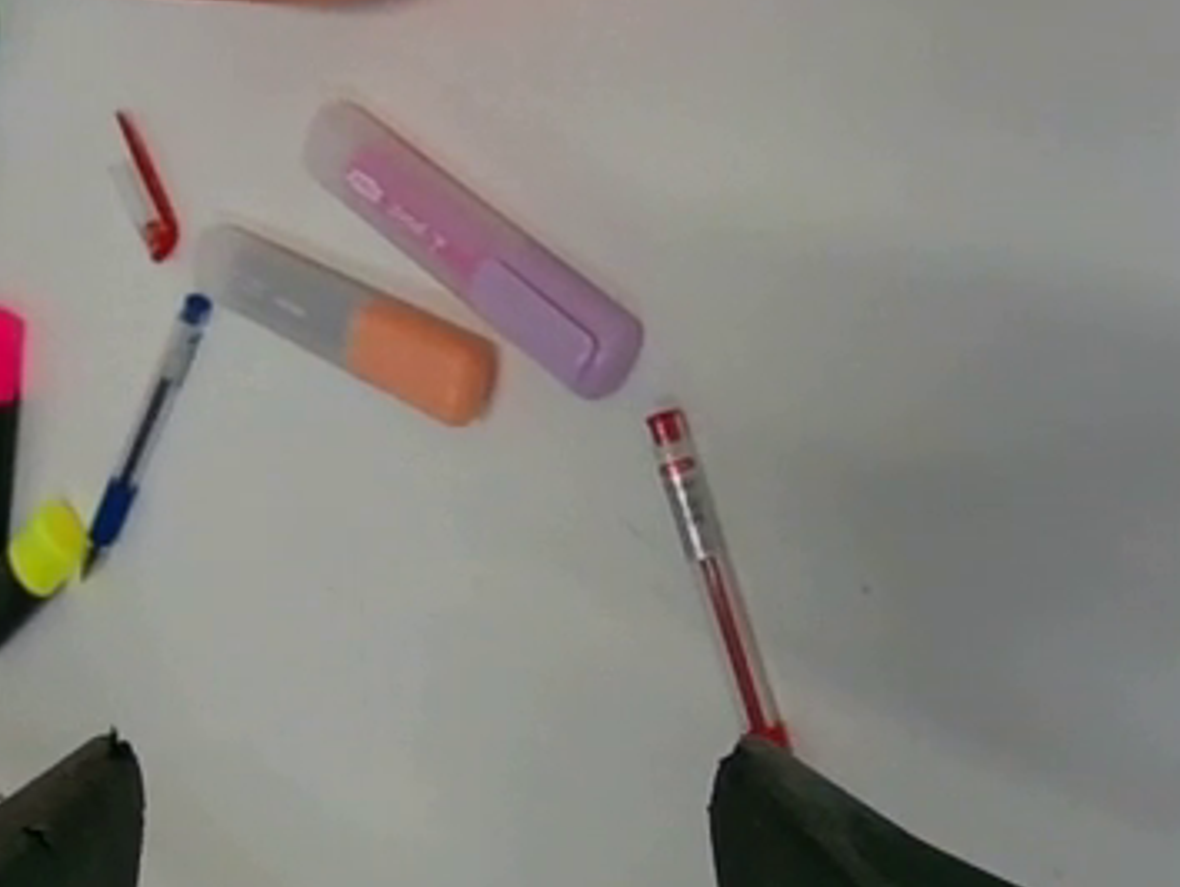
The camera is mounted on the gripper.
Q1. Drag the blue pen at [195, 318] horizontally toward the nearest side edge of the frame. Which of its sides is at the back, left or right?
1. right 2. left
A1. 1.

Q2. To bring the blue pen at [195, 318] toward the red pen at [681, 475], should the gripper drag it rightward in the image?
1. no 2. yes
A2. 2.

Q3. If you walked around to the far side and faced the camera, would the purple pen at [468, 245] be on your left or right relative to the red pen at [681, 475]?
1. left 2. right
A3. 2.

